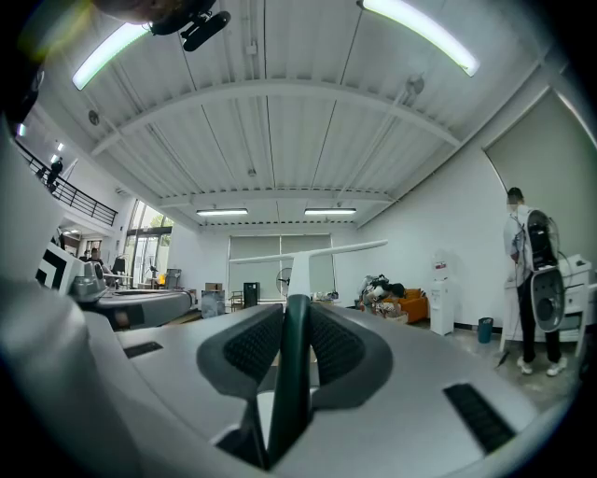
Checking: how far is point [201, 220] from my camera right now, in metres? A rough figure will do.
3.86 metres.
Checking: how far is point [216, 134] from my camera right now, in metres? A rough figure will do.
1.37 metres.
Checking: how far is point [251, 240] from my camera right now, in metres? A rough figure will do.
4.36 metres.
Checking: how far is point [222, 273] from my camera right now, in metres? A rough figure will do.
3.89 metres.
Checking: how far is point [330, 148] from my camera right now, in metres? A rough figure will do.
1.77 metres.
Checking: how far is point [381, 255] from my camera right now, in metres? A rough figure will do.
3.47 metres.
